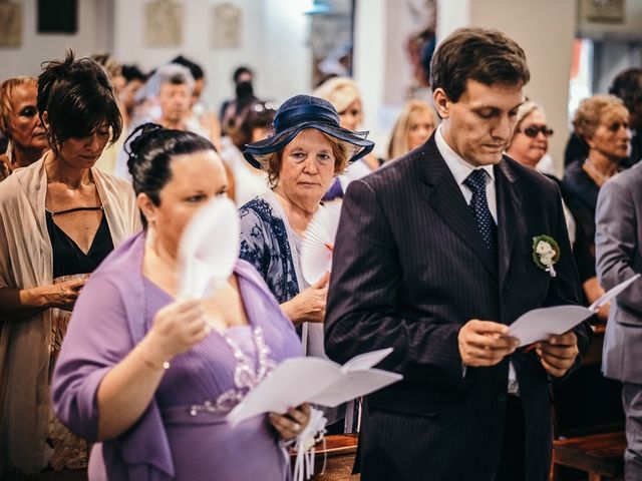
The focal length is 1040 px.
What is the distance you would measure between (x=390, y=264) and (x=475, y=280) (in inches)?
8.4

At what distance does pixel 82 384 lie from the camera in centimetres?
215

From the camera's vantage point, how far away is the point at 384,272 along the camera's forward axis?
8.45 ft

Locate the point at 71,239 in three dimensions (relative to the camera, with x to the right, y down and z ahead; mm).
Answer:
(-851, -2, 3564)

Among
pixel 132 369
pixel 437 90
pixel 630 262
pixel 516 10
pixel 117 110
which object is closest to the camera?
pixel 132 369

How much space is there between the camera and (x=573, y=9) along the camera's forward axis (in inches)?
349

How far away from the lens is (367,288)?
8.44 ft

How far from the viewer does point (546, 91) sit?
884 cm

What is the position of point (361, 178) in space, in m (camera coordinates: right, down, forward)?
(0.10, -0.16, 2.67)

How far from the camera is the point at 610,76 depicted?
1226 centimetres

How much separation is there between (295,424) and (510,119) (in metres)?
0.93

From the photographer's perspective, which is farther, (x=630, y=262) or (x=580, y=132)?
(x=580, y=132)

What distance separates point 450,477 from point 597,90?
10.8 meters

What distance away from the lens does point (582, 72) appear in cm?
1238

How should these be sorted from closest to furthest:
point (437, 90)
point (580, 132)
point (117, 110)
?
1. point (437, 90)
2. point (117, 110)
3. point (580, 132)

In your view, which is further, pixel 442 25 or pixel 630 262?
pixel 442 25

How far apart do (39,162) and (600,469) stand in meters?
2.75

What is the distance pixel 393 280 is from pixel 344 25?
10833 mm

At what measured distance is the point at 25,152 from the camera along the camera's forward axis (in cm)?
420

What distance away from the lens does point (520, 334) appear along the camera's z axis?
243 centimetres

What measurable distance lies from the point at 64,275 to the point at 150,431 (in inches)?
58.5

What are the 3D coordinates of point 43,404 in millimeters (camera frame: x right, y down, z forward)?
(-947, 560, 3566)

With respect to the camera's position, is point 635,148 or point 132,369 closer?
point 132,369
